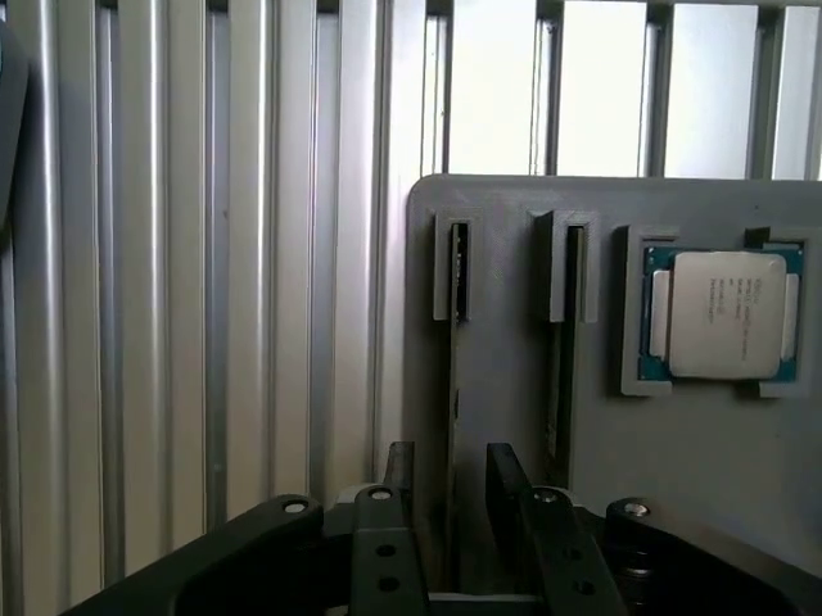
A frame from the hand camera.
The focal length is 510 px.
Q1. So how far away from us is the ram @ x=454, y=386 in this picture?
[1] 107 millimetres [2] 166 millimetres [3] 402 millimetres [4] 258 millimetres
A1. [2] 166 millimetres

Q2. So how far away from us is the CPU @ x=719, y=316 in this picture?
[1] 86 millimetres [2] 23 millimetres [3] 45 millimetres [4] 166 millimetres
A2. [4] 166 millimetres

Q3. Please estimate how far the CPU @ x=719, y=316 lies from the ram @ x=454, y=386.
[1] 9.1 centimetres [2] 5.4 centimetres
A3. [1] 9.1 centimetres

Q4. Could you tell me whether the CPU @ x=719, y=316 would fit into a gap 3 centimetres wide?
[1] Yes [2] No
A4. [2] No

